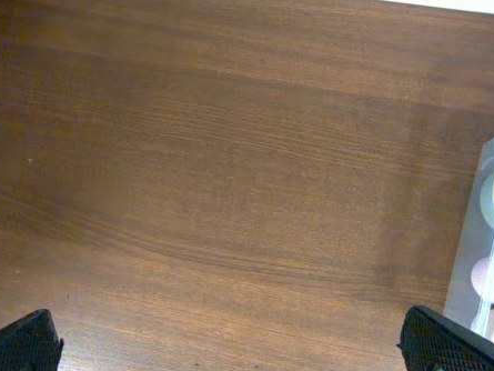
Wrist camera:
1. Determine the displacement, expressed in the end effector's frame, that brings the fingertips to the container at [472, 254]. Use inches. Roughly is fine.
11 inches to the right, 7 inches down and 11 inches forward
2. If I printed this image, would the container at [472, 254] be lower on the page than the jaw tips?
no
